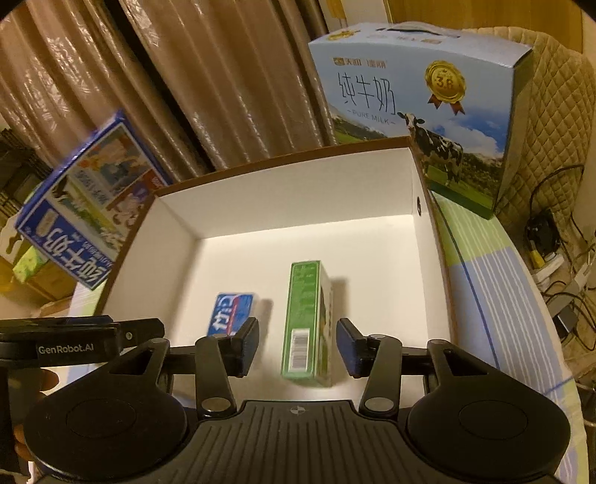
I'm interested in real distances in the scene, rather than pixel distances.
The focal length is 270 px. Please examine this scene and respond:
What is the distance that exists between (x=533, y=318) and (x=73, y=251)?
696 millimetres

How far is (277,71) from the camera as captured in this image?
1051 mm

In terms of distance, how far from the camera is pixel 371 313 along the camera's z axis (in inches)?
11.19

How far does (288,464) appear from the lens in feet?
0.13

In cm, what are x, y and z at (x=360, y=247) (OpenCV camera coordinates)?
(7.5, -1.3, 33.4)

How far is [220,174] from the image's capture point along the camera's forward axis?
1.042 ft

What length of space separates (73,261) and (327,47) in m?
0.56

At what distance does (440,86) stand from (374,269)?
218mm

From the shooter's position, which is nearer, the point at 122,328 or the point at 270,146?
the point at 122,328

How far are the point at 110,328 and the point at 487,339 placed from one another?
1.048ft

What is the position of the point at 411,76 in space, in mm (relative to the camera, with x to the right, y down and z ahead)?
(121, -195, 234)

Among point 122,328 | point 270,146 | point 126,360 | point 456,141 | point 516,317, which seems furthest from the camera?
point 270,146

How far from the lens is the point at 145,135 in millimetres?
1159

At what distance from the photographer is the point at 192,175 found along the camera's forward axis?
1422 millimetres

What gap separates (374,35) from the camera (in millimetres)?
247

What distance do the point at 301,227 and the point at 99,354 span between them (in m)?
0.30

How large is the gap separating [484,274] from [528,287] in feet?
0.20

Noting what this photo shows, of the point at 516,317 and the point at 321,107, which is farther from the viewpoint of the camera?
the point at 321,107

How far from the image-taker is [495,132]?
20.2 centimetres

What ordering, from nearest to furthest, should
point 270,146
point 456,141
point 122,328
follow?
1. point 122,328
2. point 456,141
3. point 270,146

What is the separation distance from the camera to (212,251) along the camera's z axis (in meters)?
0.41

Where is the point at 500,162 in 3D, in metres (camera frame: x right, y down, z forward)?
(0.211, -0.100, 0.222)
